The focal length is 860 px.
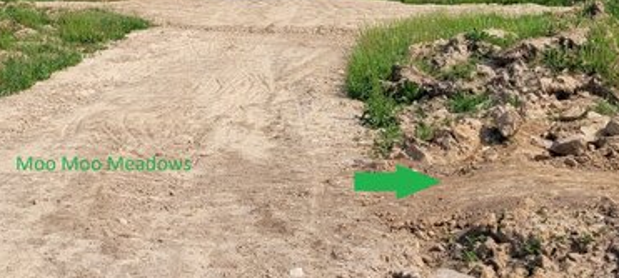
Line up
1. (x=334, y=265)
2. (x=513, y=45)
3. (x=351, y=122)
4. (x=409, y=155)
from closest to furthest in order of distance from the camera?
(x=334, y=265) < (x=409, y=155) < (x=351, y=122) < (x=513, y=45)

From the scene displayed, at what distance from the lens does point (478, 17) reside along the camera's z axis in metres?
18.5

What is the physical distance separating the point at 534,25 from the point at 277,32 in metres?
6.20

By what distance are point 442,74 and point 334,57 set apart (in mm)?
3962

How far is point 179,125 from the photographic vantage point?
1076cm

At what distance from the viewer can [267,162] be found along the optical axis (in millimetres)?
9204

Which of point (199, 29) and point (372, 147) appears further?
point (199, 29)

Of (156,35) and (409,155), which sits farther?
(156,35)

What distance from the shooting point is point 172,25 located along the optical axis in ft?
69.3

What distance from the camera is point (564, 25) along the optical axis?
15660mm

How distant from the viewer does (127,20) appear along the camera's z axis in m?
20.2

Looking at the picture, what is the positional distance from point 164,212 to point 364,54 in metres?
7.50

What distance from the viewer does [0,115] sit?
35.8ft

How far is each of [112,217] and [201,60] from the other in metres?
8.90

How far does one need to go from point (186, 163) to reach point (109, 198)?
1.48 meters

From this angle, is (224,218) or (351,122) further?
(351,122)

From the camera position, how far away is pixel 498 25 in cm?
1665

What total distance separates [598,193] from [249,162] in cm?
346

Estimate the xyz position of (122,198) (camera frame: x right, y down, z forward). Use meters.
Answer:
(-1.70, 0.55, 7.75)

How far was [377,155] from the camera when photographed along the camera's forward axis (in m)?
9.39

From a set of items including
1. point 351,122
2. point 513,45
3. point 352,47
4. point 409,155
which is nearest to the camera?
point 409,155

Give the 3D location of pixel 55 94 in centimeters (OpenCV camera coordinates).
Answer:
(-374, -66, 1238)

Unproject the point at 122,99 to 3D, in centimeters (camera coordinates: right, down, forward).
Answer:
(-270, -57, 1222)
